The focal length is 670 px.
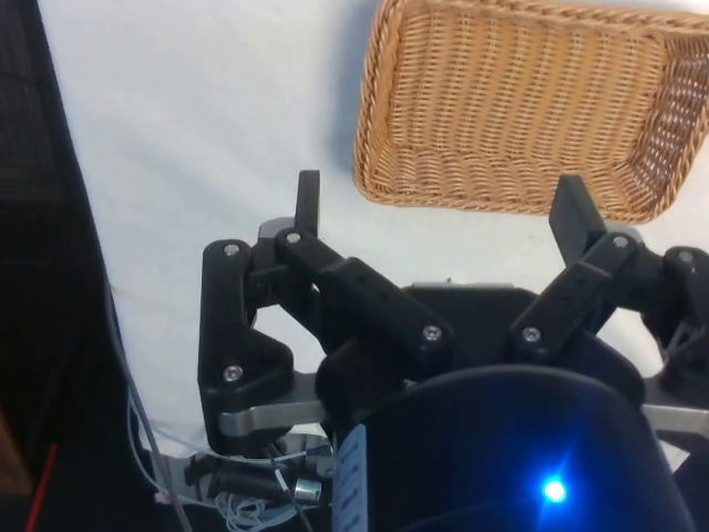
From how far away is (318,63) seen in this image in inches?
23.04

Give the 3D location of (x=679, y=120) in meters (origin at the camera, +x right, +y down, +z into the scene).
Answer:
(0.281, -0.138, 0.592)

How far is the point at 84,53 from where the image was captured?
0.574 meters

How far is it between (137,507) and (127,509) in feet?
0.052

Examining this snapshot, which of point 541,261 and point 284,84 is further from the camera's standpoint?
point 541,261

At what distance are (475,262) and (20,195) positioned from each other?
48.49 inches

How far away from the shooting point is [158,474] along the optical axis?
3.364 feet

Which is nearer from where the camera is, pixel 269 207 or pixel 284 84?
pixel 284 84

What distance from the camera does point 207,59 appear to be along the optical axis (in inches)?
22.85

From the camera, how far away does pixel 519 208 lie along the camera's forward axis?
620mm

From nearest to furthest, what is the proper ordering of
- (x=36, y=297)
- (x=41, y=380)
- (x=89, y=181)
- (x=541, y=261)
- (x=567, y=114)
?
(x=567, y=114) < (x=89, y=181) < (x=541, y=261) < (x=41, y=380) < (x=36, y=297)

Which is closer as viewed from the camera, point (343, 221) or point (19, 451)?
point (343, 221)

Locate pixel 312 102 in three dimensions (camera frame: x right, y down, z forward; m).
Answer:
(-0.039, -0.159, 0.610)

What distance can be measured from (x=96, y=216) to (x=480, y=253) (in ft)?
1.324

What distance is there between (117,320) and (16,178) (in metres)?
0.910

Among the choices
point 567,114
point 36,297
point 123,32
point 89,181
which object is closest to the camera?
point 123,32

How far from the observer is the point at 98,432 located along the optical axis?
1185 mm

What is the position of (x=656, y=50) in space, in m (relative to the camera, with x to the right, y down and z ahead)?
(0.254, -0.193, 0.576)

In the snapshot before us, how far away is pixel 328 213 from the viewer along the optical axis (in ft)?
2.278

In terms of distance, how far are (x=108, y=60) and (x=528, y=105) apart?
36.8 centimetres

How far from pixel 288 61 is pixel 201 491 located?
70.3 centimetres

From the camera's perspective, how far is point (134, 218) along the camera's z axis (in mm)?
692

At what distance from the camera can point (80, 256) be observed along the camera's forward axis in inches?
59.81
